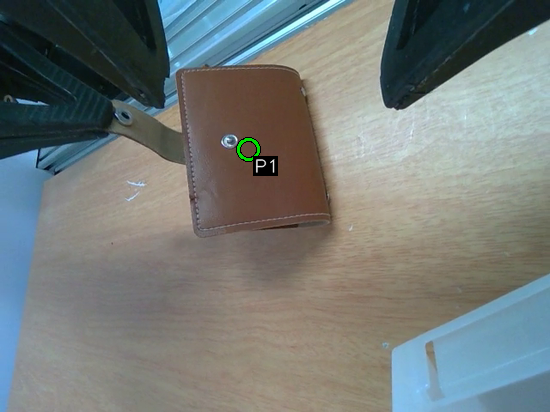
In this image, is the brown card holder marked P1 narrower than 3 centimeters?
No
